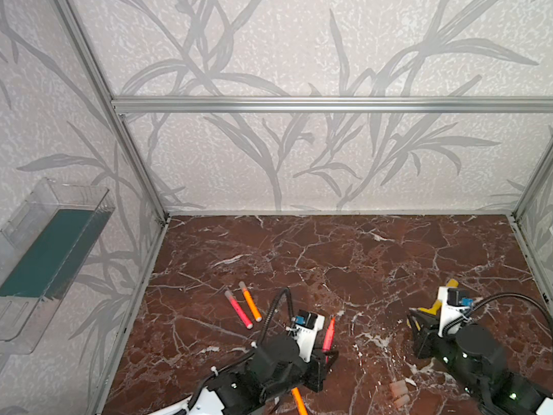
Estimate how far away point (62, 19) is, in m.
0.790
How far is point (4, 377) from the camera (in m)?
0.673
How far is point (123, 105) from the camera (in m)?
0.956
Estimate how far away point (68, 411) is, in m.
0.837
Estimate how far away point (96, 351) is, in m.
0.934
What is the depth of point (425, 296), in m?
1.044
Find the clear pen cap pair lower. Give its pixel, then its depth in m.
(398, 388), 0.871 m
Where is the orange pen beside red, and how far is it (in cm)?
(243, 286), 105.3 cm
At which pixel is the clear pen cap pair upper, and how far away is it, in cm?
(396, 389), 87.0 cm
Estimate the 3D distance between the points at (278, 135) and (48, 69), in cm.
52.6
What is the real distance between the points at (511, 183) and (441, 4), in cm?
60.9
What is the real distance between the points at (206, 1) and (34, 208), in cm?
55.4
